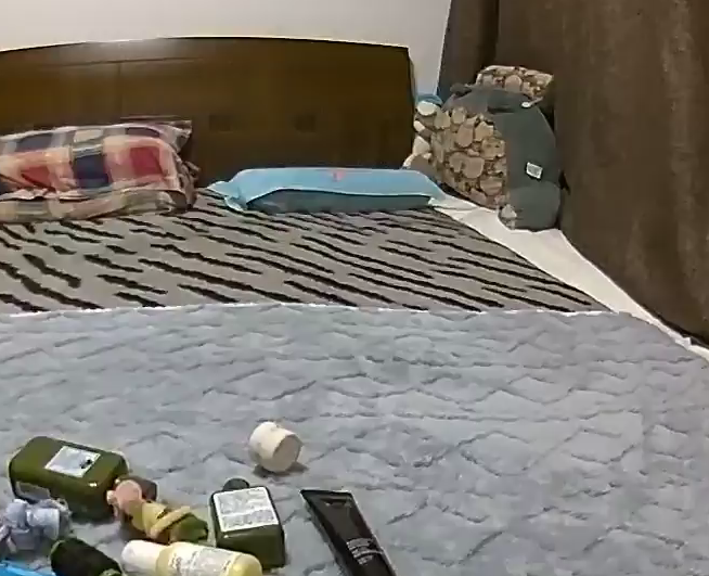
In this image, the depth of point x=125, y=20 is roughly 191cm.
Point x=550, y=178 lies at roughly 174cm from the camera.
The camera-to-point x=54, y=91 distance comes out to 186cm.
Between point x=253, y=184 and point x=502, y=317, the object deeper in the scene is point x=253, y=184.
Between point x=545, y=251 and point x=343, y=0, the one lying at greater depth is point x=343, y=0.
